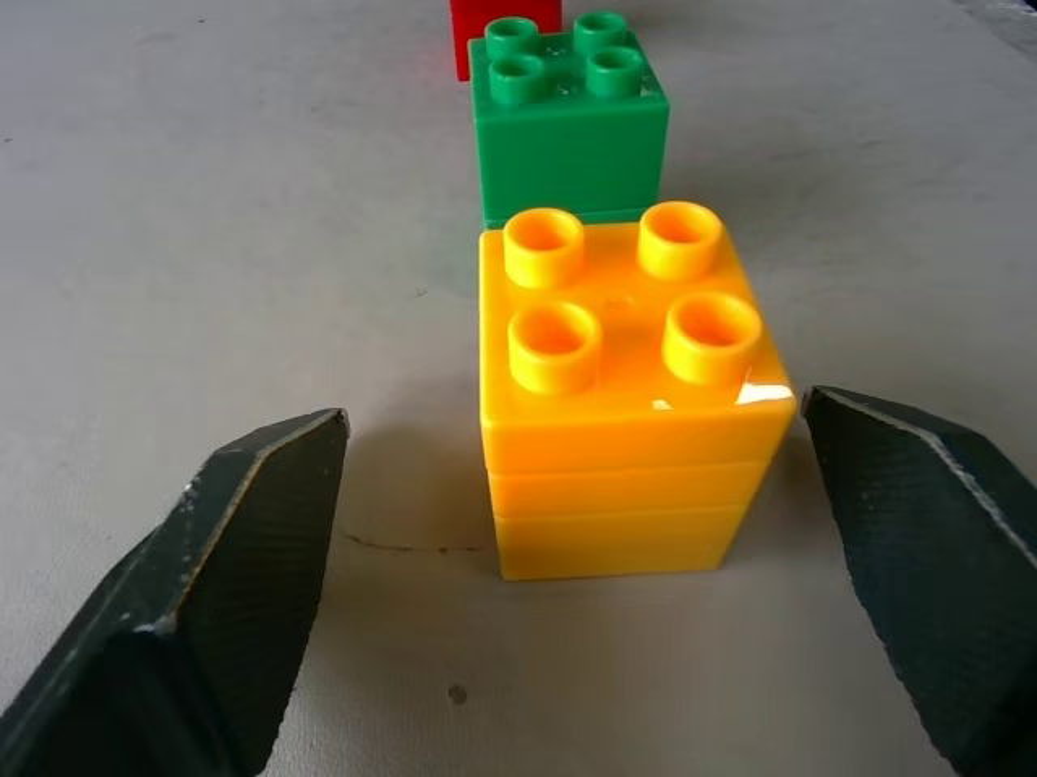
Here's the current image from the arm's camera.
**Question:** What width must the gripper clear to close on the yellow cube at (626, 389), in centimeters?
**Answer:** ~3.3 cm

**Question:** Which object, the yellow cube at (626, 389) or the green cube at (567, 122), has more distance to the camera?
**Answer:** The green cube

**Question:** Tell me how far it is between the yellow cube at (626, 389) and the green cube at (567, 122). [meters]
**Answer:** ~0.057 m

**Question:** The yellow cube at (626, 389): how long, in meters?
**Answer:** ~0.047 m

